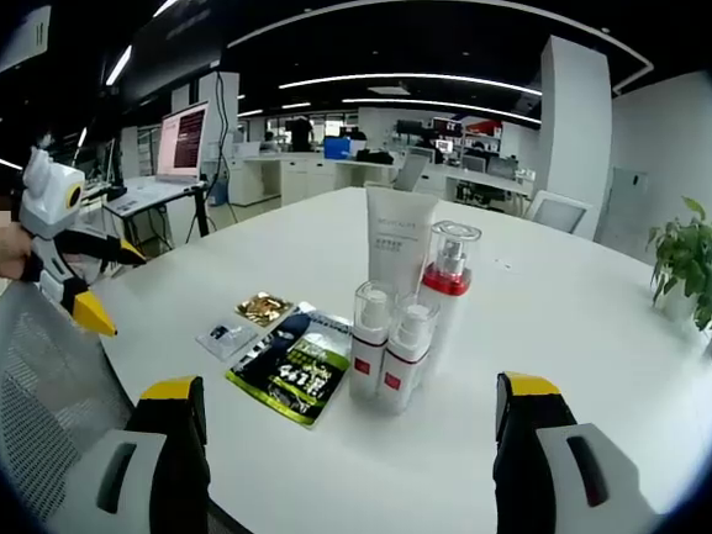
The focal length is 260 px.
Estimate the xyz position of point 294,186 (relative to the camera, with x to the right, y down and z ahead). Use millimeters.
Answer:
(-727, -948, 2929)

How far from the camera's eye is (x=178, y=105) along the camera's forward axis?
3163 mm

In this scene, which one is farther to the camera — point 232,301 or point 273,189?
point 273,189

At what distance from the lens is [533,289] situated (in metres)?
0.435

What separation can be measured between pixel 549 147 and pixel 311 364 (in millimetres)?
2963

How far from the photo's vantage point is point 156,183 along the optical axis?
0.681 m

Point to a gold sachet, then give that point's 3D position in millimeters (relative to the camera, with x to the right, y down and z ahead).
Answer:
(260, 308), at (-139, 62, 363)

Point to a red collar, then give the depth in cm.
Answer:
(444, 281), 19.9 cm

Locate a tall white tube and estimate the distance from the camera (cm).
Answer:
(400, 244), 21.9 cm

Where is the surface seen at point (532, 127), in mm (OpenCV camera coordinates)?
(4019, -3132, 4285)

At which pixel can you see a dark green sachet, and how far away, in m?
[294, 366], 0.267 m

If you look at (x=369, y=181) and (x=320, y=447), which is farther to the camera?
(x=369, y=181)

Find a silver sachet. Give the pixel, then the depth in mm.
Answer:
(225,337), 301 mm

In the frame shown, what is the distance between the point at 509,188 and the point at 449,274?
2.485m

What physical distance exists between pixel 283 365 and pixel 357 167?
2.905 metres

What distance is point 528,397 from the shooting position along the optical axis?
0.237ft

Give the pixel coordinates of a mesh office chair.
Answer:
[47,400]

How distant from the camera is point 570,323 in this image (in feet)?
1.089

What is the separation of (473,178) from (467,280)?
2617 millimetres

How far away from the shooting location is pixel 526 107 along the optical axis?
4081 mm

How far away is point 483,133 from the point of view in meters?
4.871

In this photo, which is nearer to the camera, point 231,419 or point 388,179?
point 231,419

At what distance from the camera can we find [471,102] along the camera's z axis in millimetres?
4509
